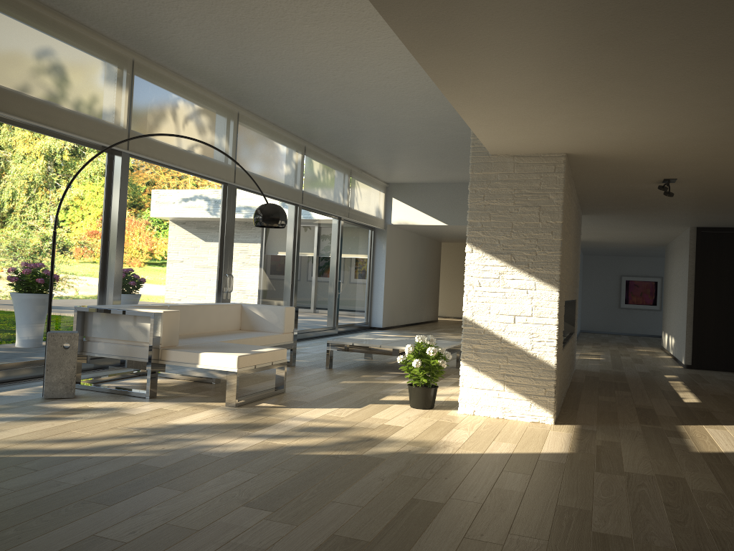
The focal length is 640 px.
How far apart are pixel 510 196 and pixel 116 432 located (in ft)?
10.2

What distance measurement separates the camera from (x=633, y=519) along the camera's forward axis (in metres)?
2.69

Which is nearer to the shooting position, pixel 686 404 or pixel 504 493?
pixel 504 493

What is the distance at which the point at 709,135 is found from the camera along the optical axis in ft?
12.8

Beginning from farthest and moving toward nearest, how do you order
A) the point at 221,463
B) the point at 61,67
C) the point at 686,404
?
the point at 686,404, the point at 61,67, the point at 221,463

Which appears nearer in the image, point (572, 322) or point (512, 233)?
point (512, 233)

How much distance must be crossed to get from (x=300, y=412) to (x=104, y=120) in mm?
3295

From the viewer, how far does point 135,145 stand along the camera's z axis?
6176mm

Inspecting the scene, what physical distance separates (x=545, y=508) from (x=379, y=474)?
2.65 ft

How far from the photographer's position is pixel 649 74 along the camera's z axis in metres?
2.89

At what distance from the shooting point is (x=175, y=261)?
693cm

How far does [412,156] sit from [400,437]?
7067 mm

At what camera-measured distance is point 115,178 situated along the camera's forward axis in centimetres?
606

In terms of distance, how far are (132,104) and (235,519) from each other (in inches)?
188

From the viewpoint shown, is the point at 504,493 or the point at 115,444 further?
the point at 115,444

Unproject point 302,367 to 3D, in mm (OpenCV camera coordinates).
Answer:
(-694, 1084, 6872)

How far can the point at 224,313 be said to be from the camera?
6579 mm

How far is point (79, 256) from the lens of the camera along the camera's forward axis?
5785 millimetres

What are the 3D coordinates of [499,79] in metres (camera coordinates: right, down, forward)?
(0.64, -0.91, 3.06)

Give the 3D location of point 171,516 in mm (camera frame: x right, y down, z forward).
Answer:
(-755, 964, 2456)

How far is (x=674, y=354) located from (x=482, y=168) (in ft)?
22.5

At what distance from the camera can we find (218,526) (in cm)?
239

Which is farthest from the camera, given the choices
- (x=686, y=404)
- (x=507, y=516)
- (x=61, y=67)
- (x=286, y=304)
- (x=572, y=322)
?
(x=286, y=304)
